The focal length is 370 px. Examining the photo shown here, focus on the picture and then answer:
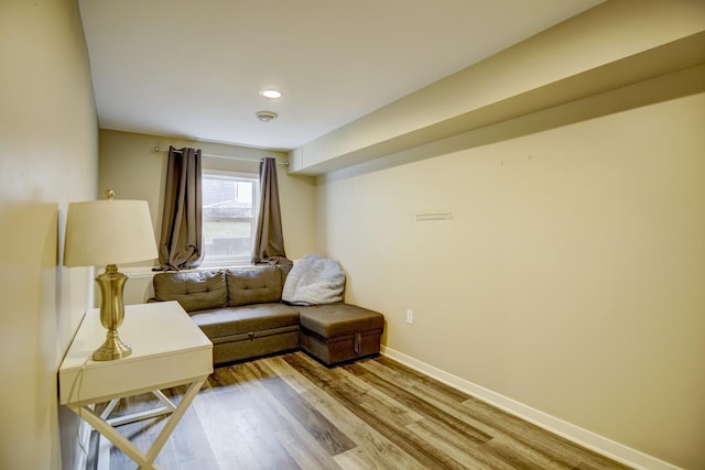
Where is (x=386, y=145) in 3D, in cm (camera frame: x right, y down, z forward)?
(30, -80, 329)

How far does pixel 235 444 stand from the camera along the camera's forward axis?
7.30 feet

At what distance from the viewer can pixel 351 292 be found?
14.1 feet

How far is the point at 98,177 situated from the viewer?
371 centimetres

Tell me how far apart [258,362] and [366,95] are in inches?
104

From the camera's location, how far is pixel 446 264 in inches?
121

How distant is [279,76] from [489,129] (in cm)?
156

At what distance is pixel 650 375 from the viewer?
1.94m

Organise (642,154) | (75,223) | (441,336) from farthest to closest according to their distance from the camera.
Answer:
(441,336) > (642,154) > (75,223)

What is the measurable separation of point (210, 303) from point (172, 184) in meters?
1.36

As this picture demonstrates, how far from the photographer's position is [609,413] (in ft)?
6.86

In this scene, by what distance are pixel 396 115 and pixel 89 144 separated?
88.8 inches

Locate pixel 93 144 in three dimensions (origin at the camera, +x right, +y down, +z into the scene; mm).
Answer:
(-2049, -714, 2914)

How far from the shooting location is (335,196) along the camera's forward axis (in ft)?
15.1

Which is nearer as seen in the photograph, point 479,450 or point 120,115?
point 479,450

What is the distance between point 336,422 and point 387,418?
344 mm

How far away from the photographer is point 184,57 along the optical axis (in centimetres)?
226

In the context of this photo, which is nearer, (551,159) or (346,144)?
(551,159)

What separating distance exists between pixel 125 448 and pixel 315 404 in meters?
1.32

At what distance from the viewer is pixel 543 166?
239cm

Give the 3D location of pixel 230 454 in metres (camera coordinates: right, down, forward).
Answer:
(-0.70, 1.26, 2.13)

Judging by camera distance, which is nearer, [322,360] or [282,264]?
[322,360]

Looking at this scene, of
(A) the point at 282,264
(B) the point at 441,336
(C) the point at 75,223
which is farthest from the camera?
(A) the point at 282,264
